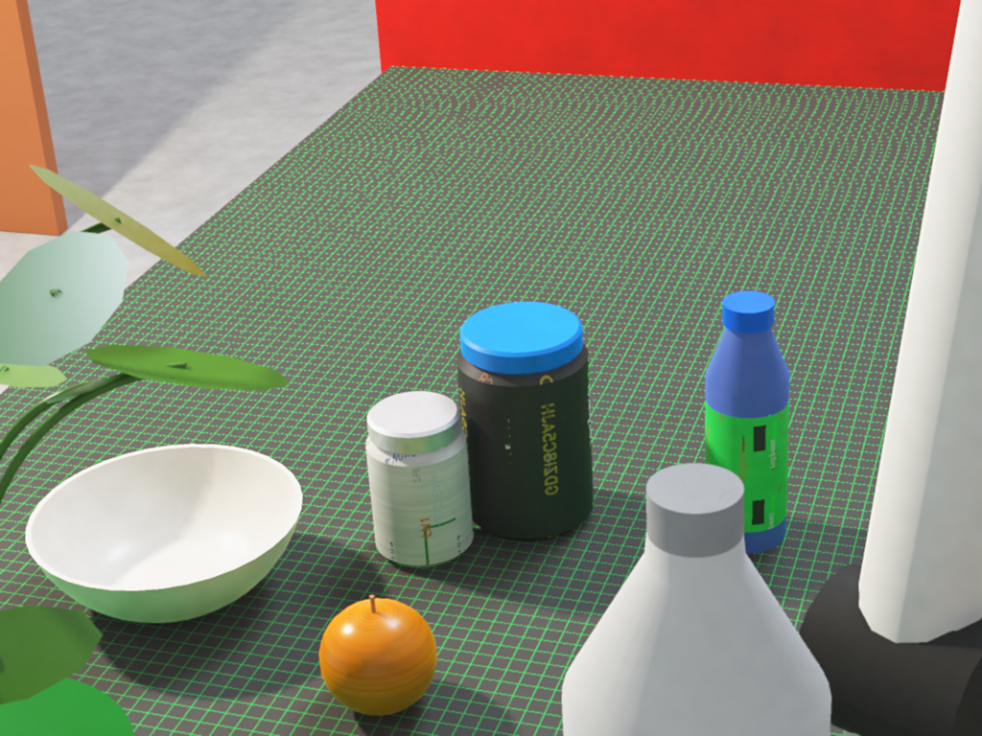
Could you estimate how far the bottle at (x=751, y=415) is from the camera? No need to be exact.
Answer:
Roughly 1018 millimetres.
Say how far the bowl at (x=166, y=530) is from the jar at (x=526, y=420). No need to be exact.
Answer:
Close to 246 millimetres.
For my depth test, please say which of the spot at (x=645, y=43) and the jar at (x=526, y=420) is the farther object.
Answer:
The spot at (x=645, y=43) is further.
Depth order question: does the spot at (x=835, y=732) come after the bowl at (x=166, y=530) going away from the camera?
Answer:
No.
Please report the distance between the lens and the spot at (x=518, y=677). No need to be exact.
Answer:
Looks like 965 millimetres.
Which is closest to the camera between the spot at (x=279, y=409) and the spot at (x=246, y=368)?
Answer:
Looks like the spot at (x=246, y=368).
